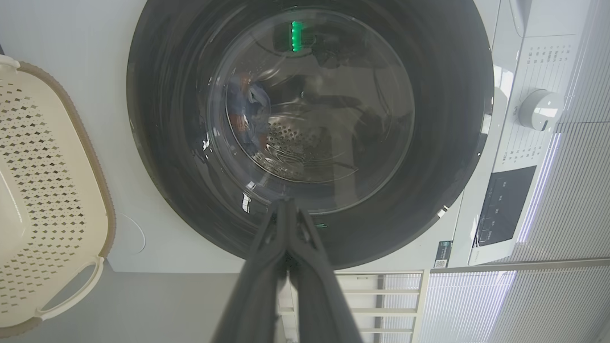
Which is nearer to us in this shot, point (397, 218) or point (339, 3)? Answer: point (339, 3)
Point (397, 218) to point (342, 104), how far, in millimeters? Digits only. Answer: 186
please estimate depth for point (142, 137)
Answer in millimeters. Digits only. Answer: 365
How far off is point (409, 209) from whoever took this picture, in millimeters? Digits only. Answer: 406
